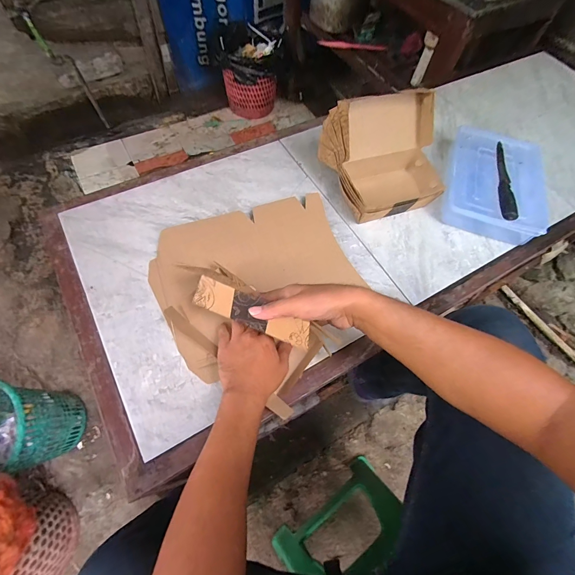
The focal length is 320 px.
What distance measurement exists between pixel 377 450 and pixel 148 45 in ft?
6.501

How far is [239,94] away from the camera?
1.569 meters

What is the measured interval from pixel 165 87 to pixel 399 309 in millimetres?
1872

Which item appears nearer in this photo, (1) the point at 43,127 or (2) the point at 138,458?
(2) the point at 138,458

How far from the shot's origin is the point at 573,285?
1370mm

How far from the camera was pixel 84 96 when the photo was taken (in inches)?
60.40

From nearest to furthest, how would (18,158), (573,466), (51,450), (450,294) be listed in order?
1. (573,466)
2. (450,294)
3. (51,450)
4. (18,158)

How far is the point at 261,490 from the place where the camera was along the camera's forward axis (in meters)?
0.963

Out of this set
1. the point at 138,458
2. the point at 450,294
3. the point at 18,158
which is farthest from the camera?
the point at 18,158

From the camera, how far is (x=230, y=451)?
0.366 meters

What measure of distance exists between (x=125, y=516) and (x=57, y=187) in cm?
133.4

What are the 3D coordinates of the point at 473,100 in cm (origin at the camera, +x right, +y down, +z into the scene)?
(52.4, -52.7, 90.0)

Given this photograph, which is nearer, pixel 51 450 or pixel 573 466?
pixel 573 466

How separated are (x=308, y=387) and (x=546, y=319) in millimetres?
1326

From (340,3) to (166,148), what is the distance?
97.9 cm

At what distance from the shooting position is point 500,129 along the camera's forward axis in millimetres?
847

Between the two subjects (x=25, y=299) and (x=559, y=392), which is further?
(x=25, y=299)

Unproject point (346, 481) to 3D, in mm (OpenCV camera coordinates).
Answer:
(186, 609, 1002)

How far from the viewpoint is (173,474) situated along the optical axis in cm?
44.3

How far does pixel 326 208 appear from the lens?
0.671 meters

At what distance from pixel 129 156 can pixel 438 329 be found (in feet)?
5.378

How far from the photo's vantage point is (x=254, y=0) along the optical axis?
1585 millimetres

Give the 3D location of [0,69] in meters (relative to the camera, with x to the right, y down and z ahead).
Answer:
(-1.452, -1.104, 1.615)
